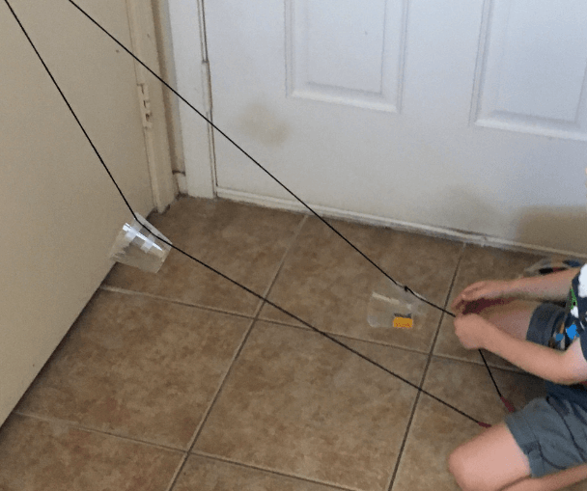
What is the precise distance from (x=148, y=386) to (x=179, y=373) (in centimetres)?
6

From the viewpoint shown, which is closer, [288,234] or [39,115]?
[39,115]

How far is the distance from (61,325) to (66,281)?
0.26ft

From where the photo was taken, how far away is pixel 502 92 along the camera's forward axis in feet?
5.01

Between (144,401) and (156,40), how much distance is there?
68 centimetres

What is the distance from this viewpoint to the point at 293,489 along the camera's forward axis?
132 centimetres

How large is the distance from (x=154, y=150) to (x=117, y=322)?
363 millimetres

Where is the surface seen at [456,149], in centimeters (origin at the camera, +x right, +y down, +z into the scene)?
(30, -18, 162)

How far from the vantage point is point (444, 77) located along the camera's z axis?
1.54 m

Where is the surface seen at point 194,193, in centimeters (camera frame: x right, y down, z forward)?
(-21, -11, 187)

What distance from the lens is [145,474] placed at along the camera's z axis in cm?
134

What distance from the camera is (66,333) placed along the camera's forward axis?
61.1 inches

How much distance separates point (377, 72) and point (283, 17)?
20 centimetres

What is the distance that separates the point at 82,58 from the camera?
142cm

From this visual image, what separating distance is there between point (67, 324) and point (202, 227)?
37 cm

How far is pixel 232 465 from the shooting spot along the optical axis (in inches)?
53.2

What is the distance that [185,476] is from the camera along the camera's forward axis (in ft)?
4.39

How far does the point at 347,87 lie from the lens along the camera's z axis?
5.31 ft

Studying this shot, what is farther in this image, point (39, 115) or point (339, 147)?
point (339, 147)

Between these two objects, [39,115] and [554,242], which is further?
[554,242]

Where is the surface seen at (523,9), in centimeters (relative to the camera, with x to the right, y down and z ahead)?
(38, -39, 143)
